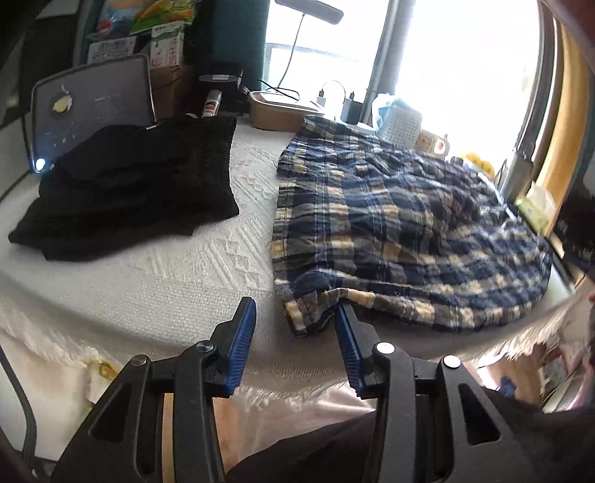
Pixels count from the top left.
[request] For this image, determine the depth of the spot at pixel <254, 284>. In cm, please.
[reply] ~14.5 centimeters
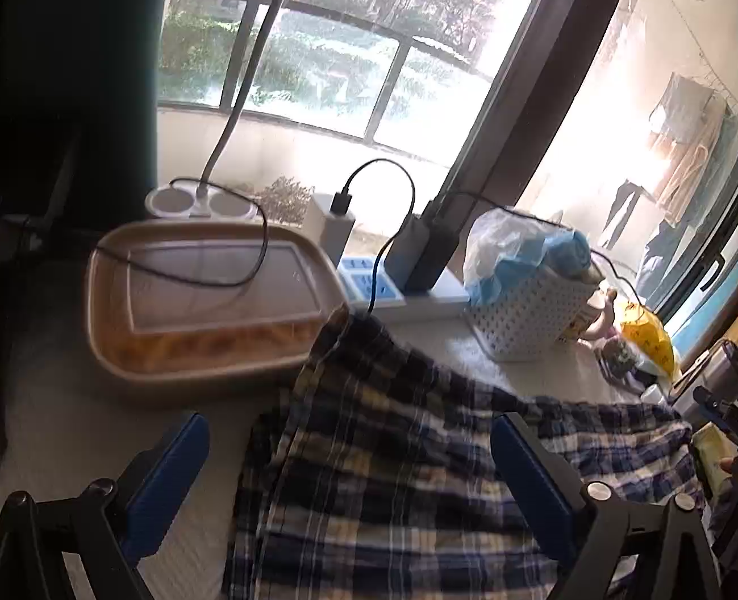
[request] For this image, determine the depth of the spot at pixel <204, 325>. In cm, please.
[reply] ~17.9 centimeters
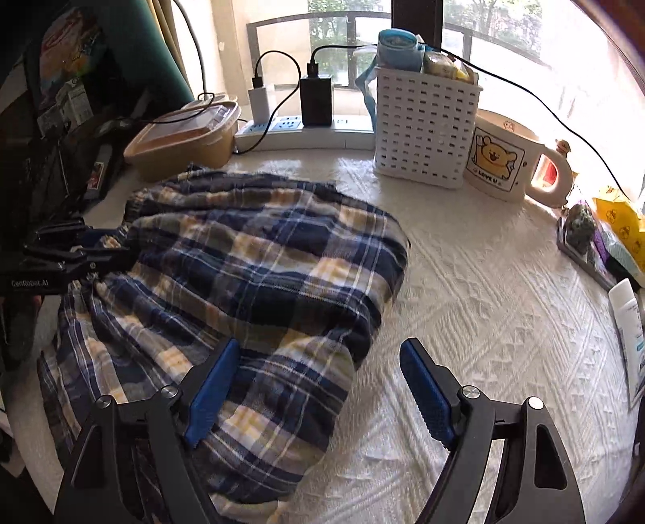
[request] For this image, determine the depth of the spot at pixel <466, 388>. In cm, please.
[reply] ~7.0 centimeters
